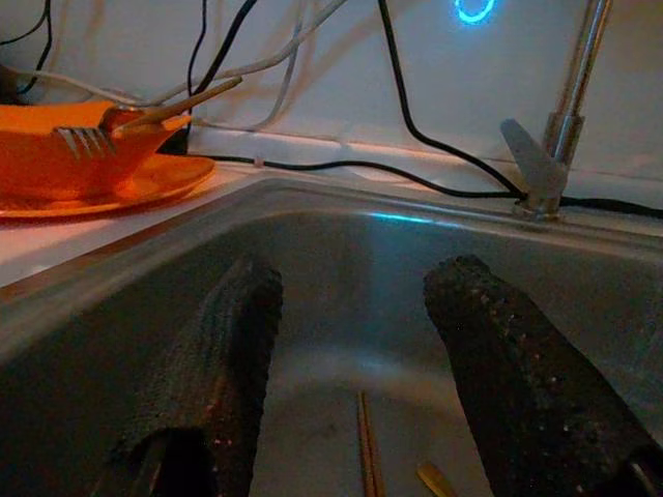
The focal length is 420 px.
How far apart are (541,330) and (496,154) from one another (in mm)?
367

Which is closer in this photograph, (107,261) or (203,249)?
(107,261)

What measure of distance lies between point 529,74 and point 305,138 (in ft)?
0.75

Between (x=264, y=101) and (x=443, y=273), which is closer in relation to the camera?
(x=443, y=273)

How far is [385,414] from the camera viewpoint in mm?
366

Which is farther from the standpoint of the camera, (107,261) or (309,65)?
(309,65)

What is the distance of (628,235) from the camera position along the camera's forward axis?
0.33 m

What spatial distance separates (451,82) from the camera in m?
0.39

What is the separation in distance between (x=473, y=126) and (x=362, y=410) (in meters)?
0.28

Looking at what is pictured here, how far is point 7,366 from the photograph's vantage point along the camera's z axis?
0.16 metres

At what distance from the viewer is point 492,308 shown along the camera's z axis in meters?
0.08

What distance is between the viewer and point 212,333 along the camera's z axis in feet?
0.23

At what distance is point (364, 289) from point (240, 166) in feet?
0.66

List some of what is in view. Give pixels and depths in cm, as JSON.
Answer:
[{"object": "faucet", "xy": [566, 113], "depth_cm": 33.5}, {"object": "thin chopstick", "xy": [369, 456], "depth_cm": 33.2}]

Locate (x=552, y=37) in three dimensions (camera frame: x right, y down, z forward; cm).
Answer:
(19.2, -17.6, 35.3)

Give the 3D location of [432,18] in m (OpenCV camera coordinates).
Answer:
(0.095, -0.207, 0.379)

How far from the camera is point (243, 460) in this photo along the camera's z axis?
2.68 inches

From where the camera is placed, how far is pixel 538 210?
35.4cm
